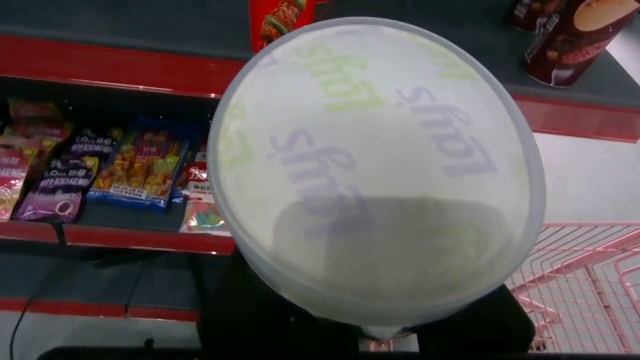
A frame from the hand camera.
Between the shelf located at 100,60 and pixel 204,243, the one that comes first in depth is the shelf located at 100,60.
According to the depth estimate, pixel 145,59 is 0.341 meters from the camera.
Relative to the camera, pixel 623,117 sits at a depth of 0.394 meters.
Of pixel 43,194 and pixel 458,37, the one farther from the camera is pixel 43,194.
